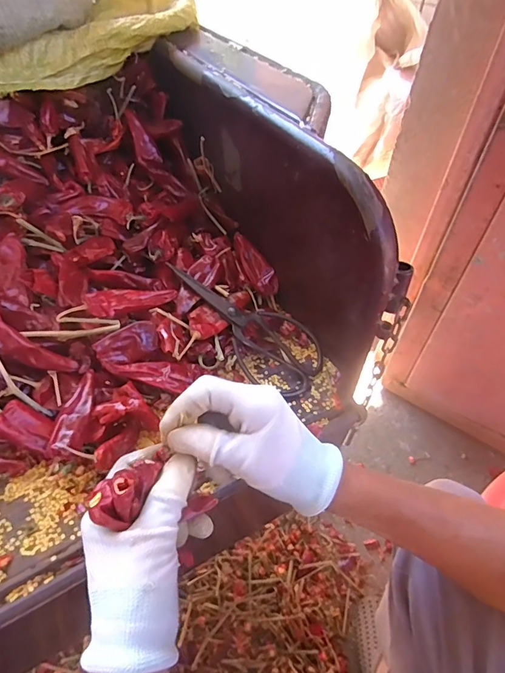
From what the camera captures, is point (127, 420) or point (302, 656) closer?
point (127, 420)

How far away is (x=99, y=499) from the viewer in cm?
26.4

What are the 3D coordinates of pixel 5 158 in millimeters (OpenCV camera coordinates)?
(-267, -192, 449)

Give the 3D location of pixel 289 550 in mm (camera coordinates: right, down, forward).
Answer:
(65, 381, 737)

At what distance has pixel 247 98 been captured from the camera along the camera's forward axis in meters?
0.385

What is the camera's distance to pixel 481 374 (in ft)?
2.576

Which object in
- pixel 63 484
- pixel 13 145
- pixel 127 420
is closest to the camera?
pixel 63 484

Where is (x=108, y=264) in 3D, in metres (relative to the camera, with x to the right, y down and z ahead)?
(-0.159, -0.080, 0.460)

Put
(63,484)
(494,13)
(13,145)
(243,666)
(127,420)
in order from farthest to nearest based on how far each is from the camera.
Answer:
(243,666) → (494,13) → (13,145) → (127,420) → (63,484)

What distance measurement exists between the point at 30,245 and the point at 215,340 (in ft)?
0.730

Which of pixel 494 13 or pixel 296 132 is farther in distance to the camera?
pixel 494 13

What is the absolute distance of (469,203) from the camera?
61.7cm

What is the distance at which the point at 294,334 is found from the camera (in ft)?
1.570

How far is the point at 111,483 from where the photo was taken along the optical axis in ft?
0.881

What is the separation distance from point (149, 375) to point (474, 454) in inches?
30.02

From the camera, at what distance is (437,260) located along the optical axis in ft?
2.313

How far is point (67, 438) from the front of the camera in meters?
0.352

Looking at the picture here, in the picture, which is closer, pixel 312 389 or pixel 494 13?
pixel 312 389

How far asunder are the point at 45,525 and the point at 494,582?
0.367 meters

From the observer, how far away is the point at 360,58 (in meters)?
0.932

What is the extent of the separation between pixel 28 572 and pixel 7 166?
400 millimetres

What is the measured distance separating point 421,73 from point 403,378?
1.881 ft

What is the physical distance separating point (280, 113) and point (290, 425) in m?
0.268
